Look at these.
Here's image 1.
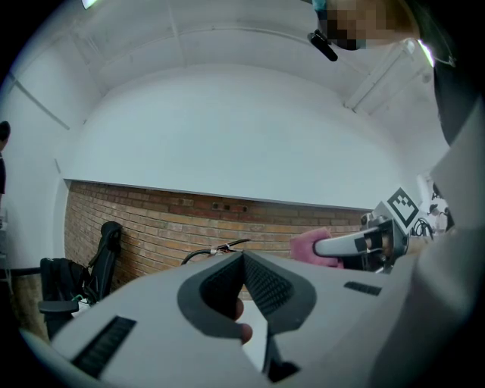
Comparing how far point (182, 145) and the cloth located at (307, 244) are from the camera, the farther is point (182, 145).
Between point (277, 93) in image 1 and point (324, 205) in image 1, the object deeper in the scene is point (277, 93) in image 1.
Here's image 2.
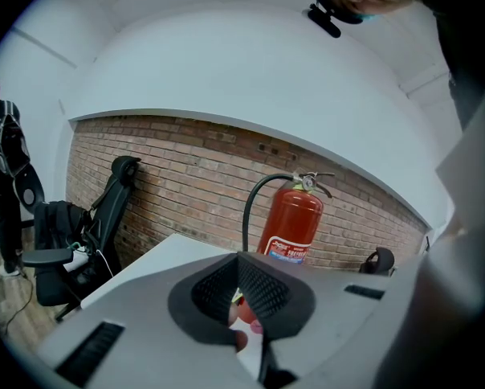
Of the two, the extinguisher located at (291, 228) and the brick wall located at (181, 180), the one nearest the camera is the extinguisher.
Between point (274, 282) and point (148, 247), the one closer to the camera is point (274, 282).
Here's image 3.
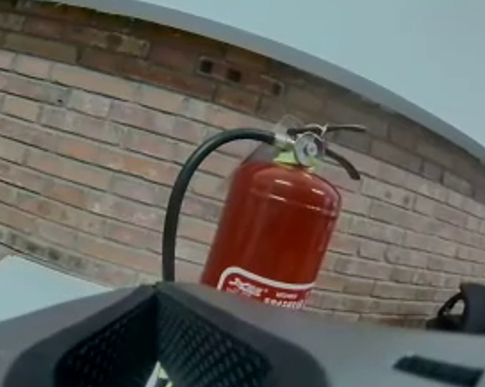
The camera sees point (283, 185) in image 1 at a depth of 65.3 cm.
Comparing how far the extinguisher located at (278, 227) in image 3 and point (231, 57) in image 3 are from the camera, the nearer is the extinguisher located at (278, 227) in image 3.
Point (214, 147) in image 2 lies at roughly 65.6 cm from the camera.
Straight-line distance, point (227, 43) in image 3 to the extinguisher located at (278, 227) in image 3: 56.0 cm.
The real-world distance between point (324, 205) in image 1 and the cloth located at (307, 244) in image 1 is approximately 66.2 cm.
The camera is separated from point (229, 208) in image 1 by 75.3 cm.
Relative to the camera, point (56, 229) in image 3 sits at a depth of 58.8 cm.
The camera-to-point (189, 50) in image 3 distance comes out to 61.9 cm.
